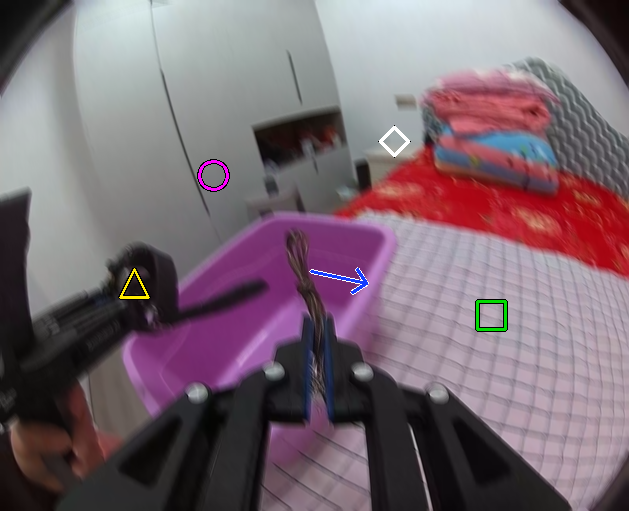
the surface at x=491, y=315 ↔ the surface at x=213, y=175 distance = 154 cm
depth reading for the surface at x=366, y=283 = 25 cm
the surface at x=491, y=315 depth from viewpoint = 37 cm
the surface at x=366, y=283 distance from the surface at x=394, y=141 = 208 cm
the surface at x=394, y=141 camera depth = 186 cm
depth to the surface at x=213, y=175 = 134 cm
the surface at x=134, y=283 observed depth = 15 cm
